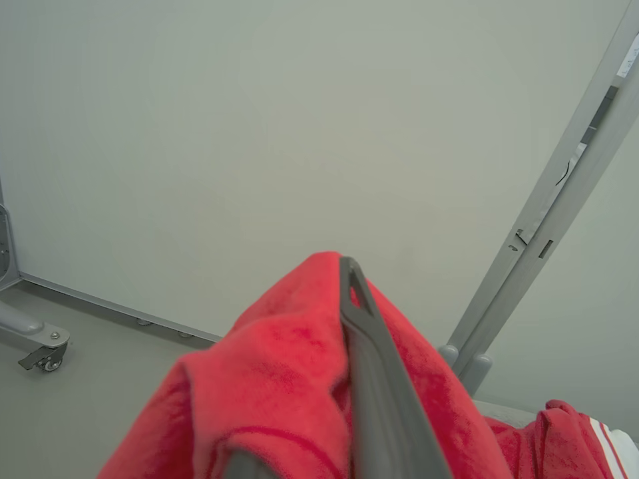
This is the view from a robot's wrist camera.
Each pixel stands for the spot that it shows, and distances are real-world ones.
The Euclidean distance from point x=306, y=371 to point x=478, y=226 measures 0.557 m.
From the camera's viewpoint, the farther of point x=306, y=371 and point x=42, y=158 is point x=42, y=158.
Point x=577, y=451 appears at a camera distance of 0.227 m.
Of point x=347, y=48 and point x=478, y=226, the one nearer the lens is point x=347, y=48.
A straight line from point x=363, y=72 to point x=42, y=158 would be 0.619 m long.
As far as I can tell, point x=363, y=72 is 0.481 m from the camera.
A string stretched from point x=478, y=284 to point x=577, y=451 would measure 0.387 m.
